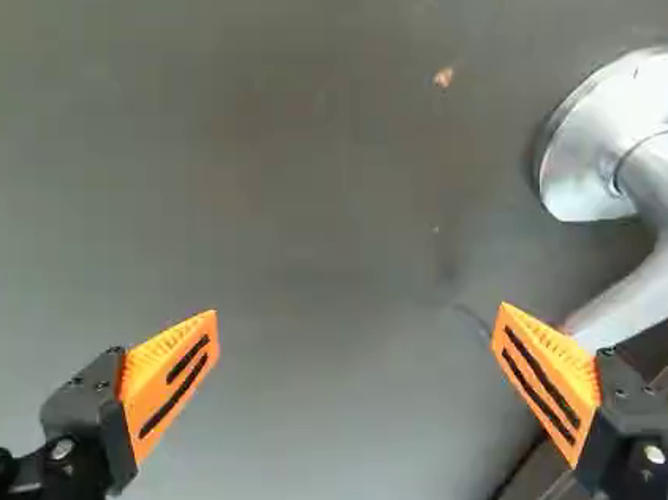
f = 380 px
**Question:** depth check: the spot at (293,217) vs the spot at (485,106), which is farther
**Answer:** The spot at (293,217)

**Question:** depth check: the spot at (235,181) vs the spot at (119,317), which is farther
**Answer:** The spot at (119,317)

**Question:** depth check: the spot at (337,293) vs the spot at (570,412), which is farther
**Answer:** The spot at (337,293)

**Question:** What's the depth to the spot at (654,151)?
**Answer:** 0.144m

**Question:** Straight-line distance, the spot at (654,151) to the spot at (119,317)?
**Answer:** 0.282m

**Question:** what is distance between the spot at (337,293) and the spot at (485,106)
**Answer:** 0.127m

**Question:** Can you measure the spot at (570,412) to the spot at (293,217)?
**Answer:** 0.137m

